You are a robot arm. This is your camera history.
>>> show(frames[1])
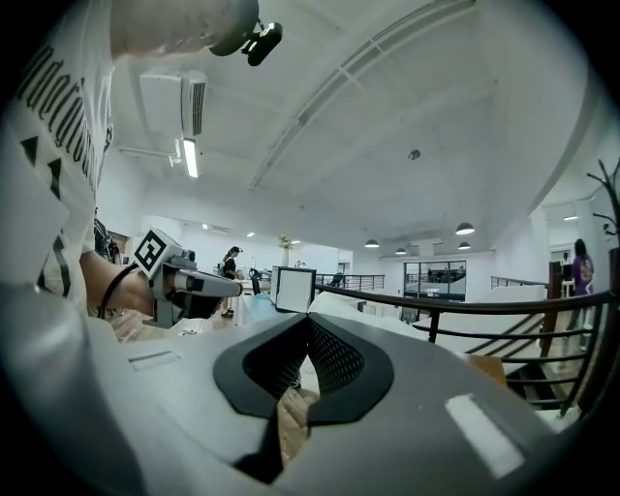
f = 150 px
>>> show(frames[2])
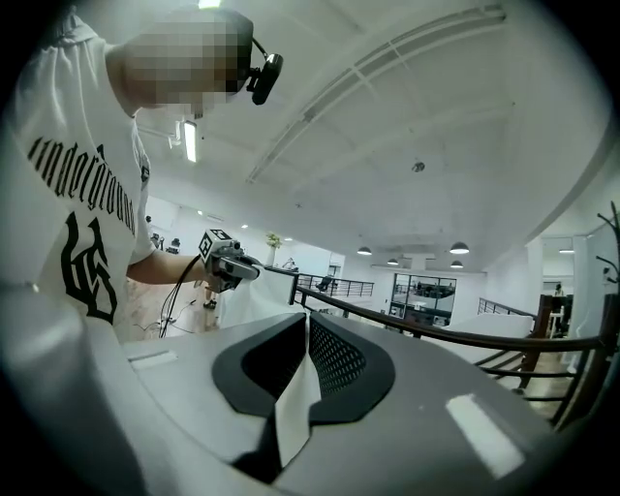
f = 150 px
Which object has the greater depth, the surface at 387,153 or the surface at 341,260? the surface at 341,260
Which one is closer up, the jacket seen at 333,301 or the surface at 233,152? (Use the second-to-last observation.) the jacket seen at 333,301
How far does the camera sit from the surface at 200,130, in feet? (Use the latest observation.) 7.1 feet
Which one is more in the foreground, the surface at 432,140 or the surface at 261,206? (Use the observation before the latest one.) the surface at 432,140
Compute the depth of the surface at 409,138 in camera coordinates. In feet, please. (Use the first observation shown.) 6.9 feet
